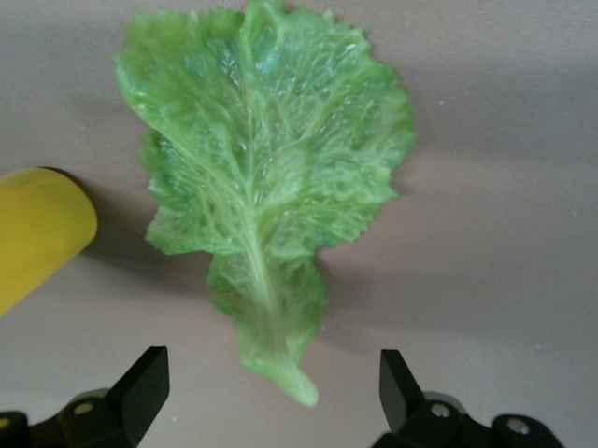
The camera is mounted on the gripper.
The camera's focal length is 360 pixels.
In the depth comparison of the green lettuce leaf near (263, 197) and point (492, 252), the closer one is the green lettuce leaf near (263, 197).
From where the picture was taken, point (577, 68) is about 13.2 centimetres away.
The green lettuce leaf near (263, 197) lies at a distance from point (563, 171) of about 12.6 centimetres.
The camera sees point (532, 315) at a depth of 18.6 centimetres.
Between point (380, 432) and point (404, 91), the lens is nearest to point (404, 91).
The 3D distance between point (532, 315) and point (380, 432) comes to 12.9 centimetres.
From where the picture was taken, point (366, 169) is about 14.3 centimetres away.
